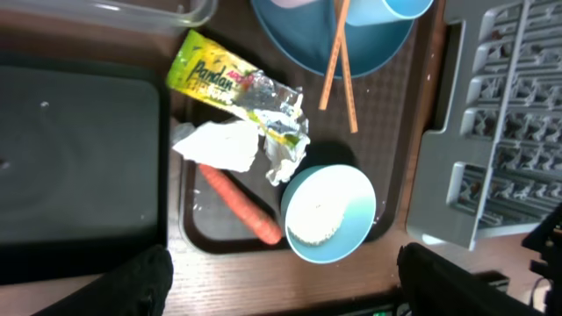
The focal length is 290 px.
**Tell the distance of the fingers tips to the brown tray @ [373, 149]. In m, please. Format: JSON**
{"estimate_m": 0.324}

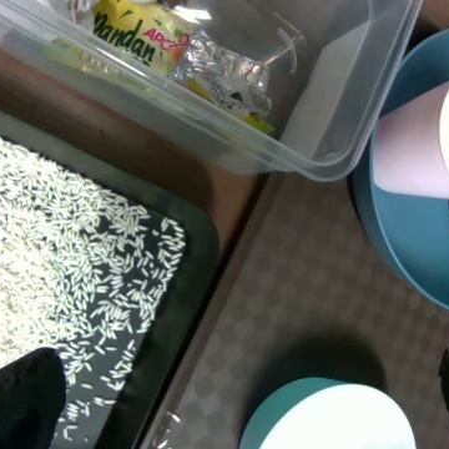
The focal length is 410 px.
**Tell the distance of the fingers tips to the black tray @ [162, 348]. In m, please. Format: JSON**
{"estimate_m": 0.166}

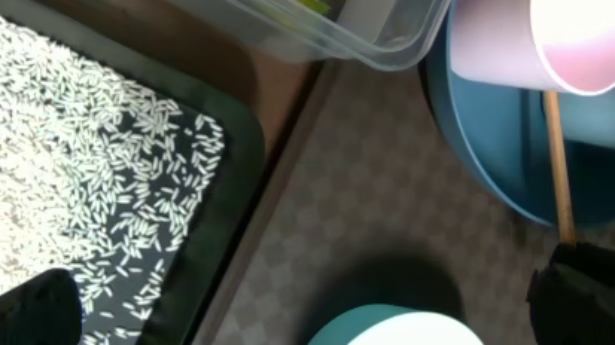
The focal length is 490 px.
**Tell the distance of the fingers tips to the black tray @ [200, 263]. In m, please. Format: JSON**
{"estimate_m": 0.166}

